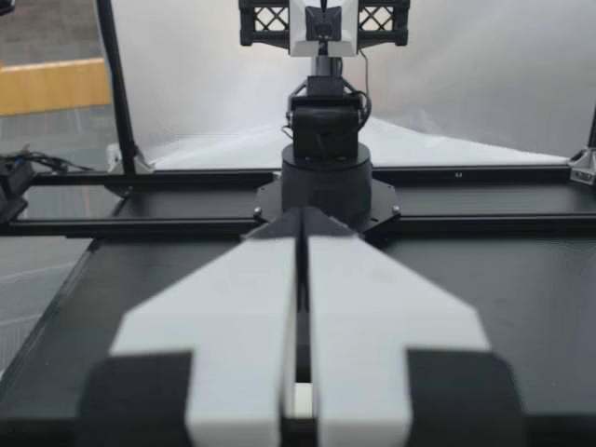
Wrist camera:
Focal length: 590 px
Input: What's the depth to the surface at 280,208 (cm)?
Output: About 76 centimetres.
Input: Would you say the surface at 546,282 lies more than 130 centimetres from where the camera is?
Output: Nope.
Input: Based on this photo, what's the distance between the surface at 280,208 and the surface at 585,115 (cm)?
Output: About 62 centimetres.
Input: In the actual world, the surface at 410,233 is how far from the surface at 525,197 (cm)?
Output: About 23 centimetres.
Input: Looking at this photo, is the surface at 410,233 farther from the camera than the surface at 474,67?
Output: Nope.
